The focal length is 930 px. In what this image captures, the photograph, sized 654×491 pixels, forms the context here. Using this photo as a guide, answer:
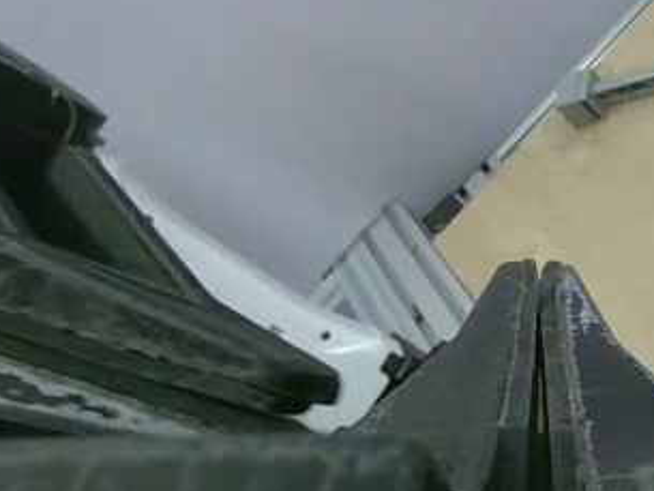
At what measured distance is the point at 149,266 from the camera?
0.138 meters

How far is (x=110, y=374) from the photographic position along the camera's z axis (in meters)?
0.107

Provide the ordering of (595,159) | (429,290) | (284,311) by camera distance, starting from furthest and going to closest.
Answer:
1. (429,290)
2. (595,159)
3. (284,311)

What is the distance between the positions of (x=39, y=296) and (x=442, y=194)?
775 millimetres

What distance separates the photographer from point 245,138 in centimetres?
79.4

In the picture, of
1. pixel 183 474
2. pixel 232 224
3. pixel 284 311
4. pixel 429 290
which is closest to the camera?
pixel 183 474

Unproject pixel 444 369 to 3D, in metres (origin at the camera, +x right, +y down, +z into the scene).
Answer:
(0.013, 0.013, 0.100)

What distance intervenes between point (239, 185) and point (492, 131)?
0.228 metres

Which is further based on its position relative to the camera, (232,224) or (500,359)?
(232,224)

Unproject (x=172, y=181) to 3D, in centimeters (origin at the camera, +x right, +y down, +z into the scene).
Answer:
(-12.0, -5.4, 80.1)

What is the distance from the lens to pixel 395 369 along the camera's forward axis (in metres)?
0.525

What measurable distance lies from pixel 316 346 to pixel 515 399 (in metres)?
0.418

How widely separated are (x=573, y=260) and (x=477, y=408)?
60.9 cm

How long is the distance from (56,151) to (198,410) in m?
0.069

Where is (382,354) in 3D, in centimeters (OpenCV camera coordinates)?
(3.2, 6.0, 52.5)

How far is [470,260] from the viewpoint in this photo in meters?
0.757

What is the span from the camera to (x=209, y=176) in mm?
805

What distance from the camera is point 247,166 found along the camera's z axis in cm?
80.6

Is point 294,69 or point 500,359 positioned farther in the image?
point 294,69

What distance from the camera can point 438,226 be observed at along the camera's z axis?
842 mm

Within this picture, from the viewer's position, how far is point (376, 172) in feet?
2.756

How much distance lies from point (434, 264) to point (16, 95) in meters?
0.634

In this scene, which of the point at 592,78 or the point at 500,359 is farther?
the point at 592,78
